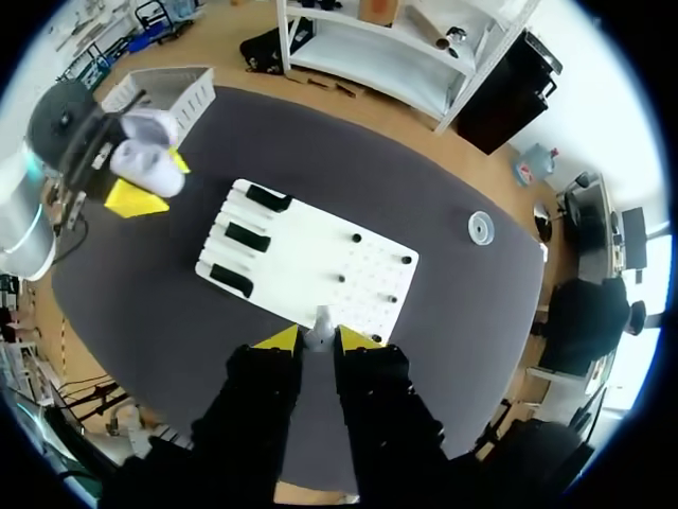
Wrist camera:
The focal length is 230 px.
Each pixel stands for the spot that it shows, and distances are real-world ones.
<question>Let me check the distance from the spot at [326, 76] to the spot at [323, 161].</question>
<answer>1.358 metres.</answer>
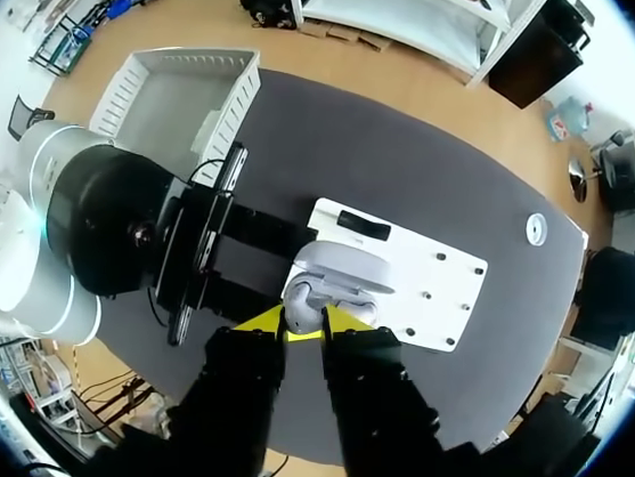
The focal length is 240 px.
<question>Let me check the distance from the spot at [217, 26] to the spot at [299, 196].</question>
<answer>1.790 metres.</answer>
